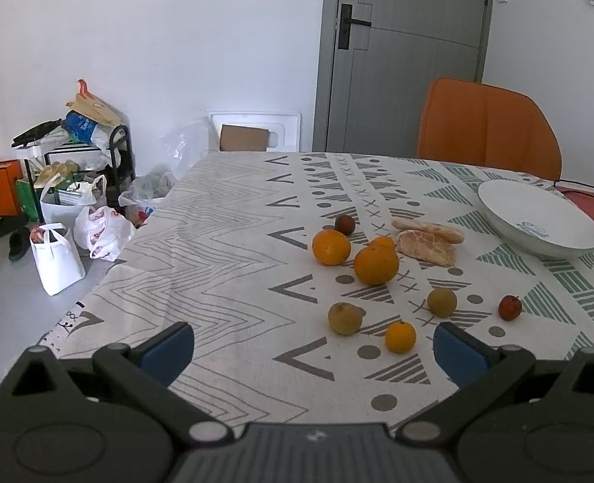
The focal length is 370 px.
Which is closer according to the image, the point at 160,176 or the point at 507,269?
the point at 507,269

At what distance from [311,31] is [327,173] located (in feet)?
4.409

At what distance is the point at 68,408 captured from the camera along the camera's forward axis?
0.059 m

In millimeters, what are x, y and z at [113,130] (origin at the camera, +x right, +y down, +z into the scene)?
(-938, -556, 1624)

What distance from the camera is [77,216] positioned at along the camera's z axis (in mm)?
1478

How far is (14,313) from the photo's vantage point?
4.083ft

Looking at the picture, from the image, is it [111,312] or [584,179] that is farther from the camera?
[584,179]

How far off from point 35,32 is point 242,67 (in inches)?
51.46

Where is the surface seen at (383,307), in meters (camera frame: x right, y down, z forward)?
(0.079, 0.060, 0.322)

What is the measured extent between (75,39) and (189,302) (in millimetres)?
1996

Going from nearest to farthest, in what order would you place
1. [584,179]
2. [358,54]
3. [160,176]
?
1. [584,179]
2. [358,54]
3. [160,176]

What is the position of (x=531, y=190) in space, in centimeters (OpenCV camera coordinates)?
(38.7, -8.4, 50.8)

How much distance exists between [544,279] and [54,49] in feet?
7.611

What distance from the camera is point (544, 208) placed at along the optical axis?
0.487 metres

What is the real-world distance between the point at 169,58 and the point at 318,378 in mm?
1829

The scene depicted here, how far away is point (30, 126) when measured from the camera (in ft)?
5.612

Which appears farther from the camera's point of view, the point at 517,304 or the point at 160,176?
the point at 160,176

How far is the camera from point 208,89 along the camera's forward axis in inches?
67.13

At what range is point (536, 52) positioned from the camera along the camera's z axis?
116.6cm

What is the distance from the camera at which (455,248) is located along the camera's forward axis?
15.85 inches

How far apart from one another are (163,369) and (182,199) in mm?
403

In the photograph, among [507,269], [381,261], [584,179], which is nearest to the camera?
[381,261]

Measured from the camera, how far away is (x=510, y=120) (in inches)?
34.77
